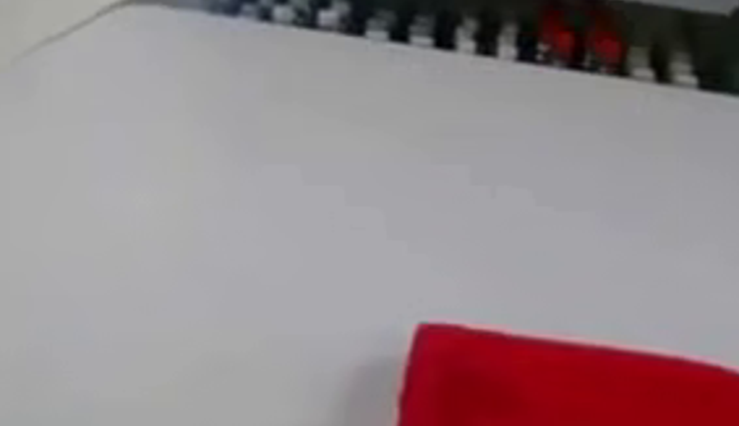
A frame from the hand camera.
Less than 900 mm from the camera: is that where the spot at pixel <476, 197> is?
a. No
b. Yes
b.
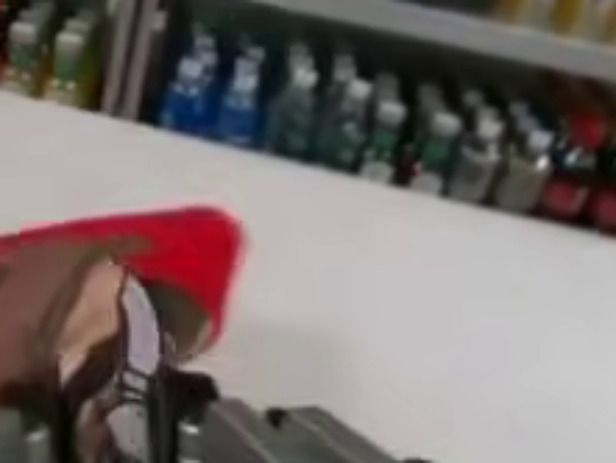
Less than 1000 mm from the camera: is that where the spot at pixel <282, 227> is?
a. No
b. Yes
b.
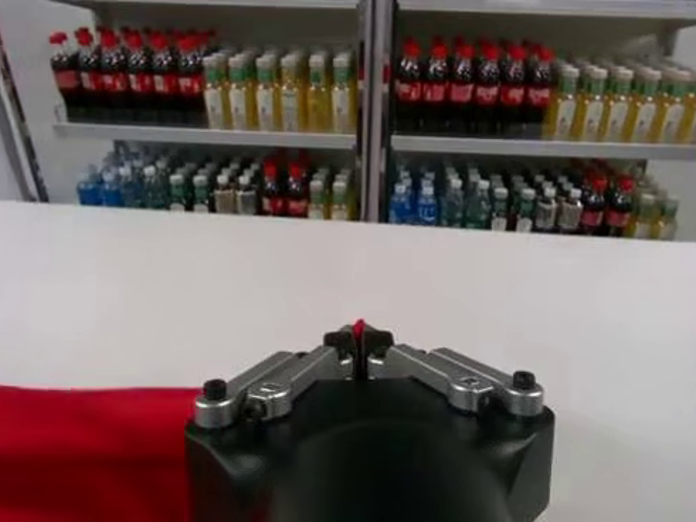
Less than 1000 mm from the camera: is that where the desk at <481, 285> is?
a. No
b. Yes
b.
